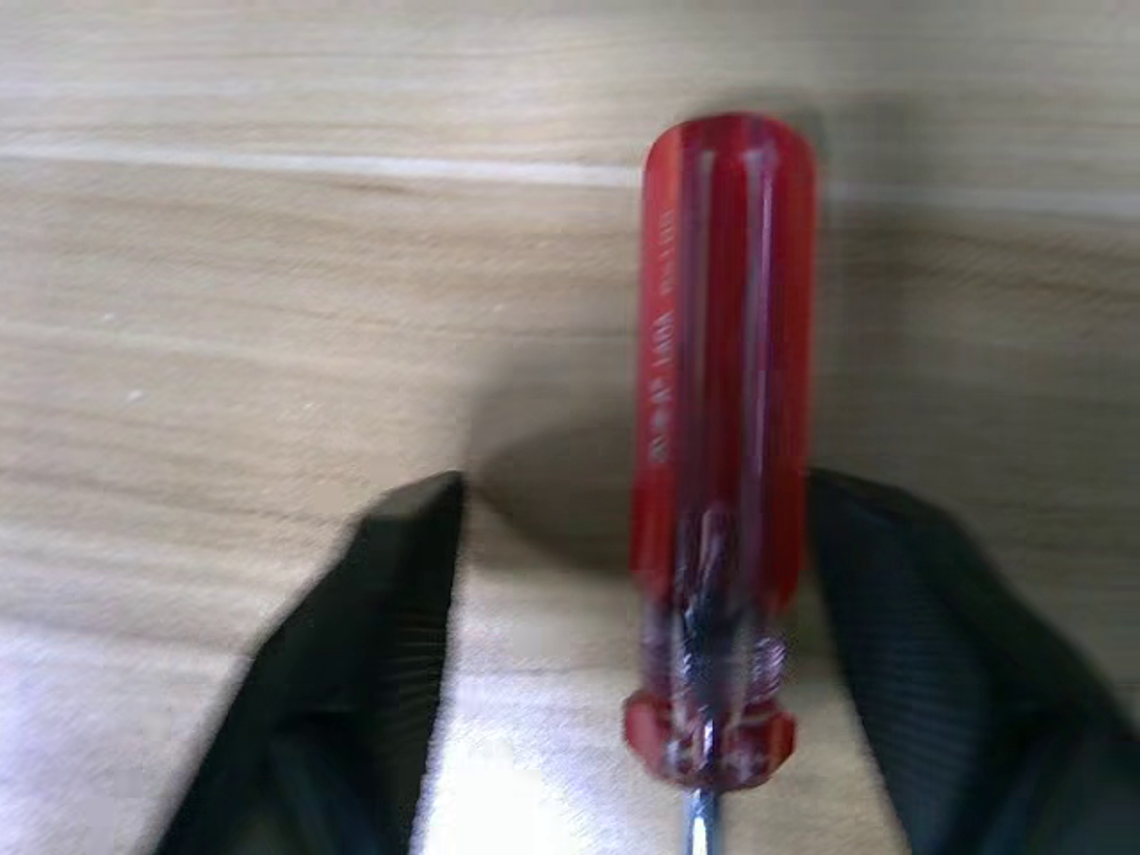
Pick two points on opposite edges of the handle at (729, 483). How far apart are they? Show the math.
Real span ≈ 2.2 cm
Opposite edges: (635, 480), (804, 486)
Apparent span = √((804 - 635)² + (486 - 480)²) = 169 px
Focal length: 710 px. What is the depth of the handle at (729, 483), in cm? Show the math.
Depth = focal length · real span / apparent span = 710 · 2.2 / 169 = 9.2 cm
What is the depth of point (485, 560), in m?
0.108
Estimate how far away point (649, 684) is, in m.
0.093
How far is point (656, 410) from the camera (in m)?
0.092
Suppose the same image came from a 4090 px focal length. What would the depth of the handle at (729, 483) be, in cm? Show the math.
Depth = focal length · real span / apparent span = 4090 · 2.2 / 169 = 53.2 cm
